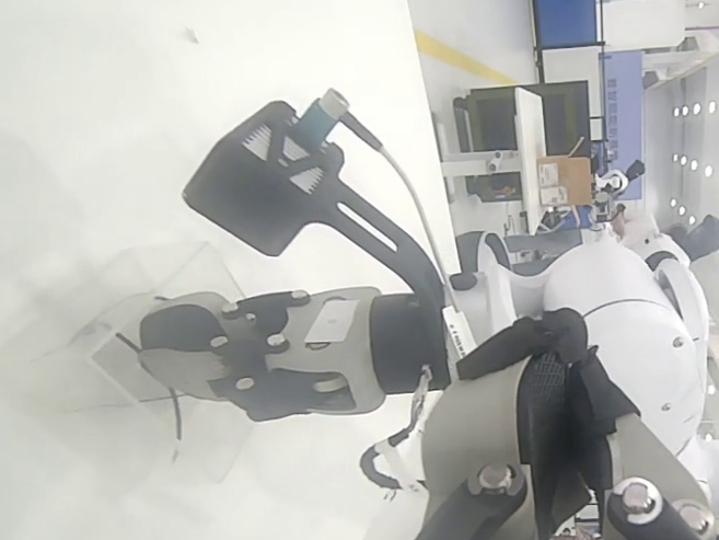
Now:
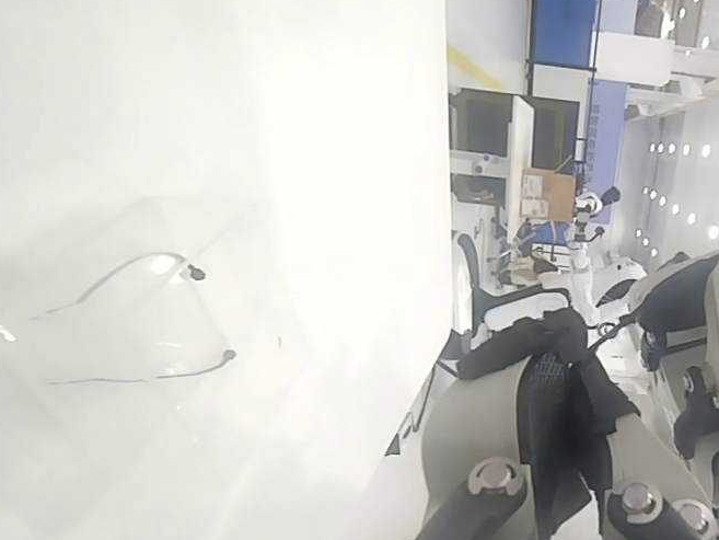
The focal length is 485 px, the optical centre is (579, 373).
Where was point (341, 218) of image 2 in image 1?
[327, 236]
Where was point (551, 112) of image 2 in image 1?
[559, 96]
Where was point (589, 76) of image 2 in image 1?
[599, 50]
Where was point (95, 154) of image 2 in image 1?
[76, 217]
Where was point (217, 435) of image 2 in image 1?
[228, 438]
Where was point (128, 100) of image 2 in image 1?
[97, 167]
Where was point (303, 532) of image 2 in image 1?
[331, 519]
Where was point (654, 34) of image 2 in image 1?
out of view
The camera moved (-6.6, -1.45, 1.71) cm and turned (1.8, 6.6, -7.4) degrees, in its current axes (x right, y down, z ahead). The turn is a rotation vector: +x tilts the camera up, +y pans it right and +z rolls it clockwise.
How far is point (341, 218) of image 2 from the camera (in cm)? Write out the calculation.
Match in image 1: (327, 236)
Lens distortion: small
Without the rotation = (327, 236) rotated by (-1.8, -6.6, 7.4) degrees = (275, 207)
Parallax in x = 275 - 341 = -66 px
Pixels from centre = 275 - 579 = -304 px
Depth = (focal length * move right - pixels from centre * move ahead) / parallax = (485 * (-6.6) - (-304) * 1.71) / (-66) = (-3201 - (-519.84)) / (-66) = -2681.16 / (-66) = 40.6 cm
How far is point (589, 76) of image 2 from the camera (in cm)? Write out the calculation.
Match in image 1: (599, 50)
Lens distortion: small
Without the rotation = (599, 50) rotated by (-1.8, -6.6, 7.4) degrees = (583, 74)
Parallax in x = 583 - 589 = -6 px, too small to triangulate
Estimated depth: about 561.3 cm
